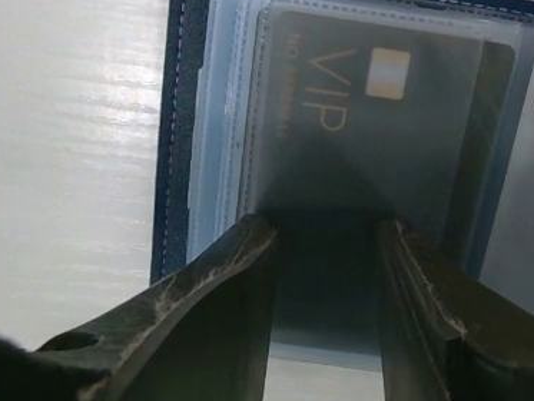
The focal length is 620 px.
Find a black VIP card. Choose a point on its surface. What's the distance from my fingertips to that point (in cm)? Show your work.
Where the fingertips would meet: pixel (324, 233), depth ~ 14.9 cm
Black VIP card: pixel (375, 95), depth ~ 14.4 cm
Forward = object depth - fingertip depth = 14.4 - 14.9 = -0.5 cm
Right of the fingertips ~ 1.2 cm
Down from the fingertips ~ -3.3 cm
Total distance = sqrt(forward**2 + right**2 + down**2) = sqrt((-0.5)**2 + 1.2**2 + (-3.3)**2) = 3.5 cm
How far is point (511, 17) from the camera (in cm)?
14.2
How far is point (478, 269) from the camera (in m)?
0.16
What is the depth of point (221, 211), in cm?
15.7
